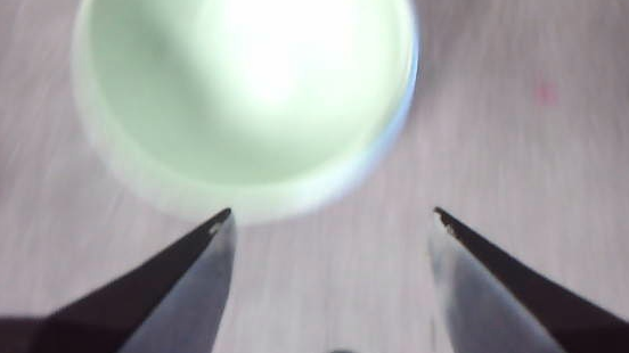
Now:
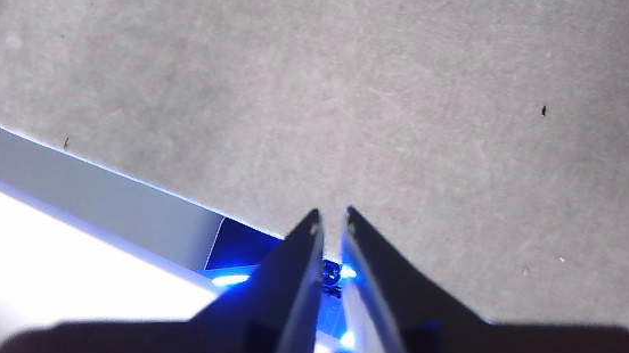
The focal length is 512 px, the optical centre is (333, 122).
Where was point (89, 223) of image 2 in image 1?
out of view
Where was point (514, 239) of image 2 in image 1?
out of view
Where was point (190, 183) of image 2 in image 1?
out of view
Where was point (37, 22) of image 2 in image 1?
out of view
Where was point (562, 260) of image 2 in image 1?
out of view
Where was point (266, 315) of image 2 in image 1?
on the gripper
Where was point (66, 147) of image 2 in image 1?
out of view
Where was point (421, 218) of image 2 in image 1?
out of view
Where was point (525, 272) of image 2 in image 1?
out of view
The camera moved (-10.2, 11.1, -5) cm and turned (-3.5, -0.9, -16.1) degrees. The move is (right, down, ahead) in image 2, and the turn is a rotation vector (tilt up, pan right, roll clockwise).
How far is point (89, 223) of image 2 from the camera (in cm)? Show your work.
In image 1: out of view, so can't triangulate
Estimated depth ≈ 39.7 cm
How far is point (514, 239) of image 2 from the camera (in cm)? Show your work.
In image 1: out of view, so can't triangulate
Estimated depth ≈ 30.2 cm
